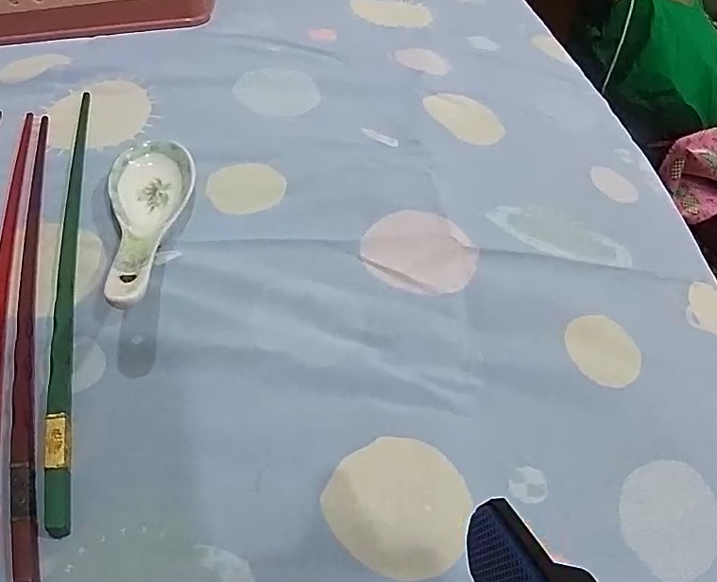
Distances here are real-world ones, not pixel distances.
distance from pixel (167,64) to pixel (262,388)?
around 22.4 cm

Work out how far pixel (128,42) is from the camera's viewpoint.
around 33.6 cm

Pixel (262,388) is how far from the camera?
around 18.9 cm

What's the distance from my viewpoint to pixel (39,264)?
around 21.0 cm

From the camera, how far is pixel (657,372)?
around 22.2 cm

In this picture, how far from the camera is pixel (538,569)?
around 8.8 cm

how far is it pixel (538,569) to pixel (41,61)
around 37.6 cm

